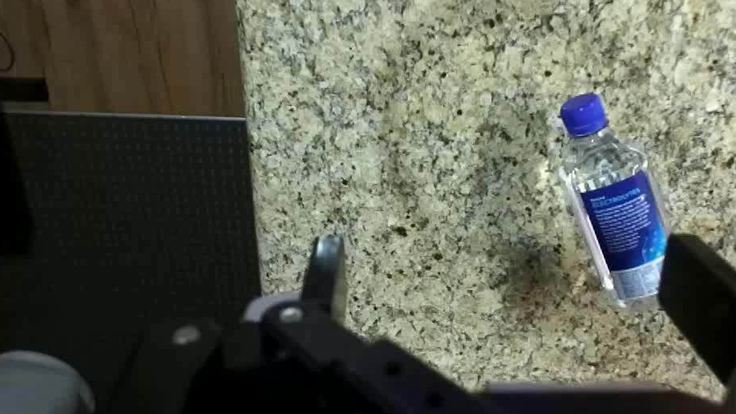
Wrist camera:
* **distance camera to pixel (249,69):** 0.479 meters
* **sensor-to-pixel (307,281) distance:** 0.135 meters
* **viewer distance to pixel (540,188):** 0.495 meters
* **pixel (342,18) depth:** 0.454 meters
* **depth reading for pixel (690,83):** 0.446 meters
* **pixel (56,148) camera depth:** 1.499 meters
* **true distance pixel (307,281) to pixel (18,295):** 1.853 meters
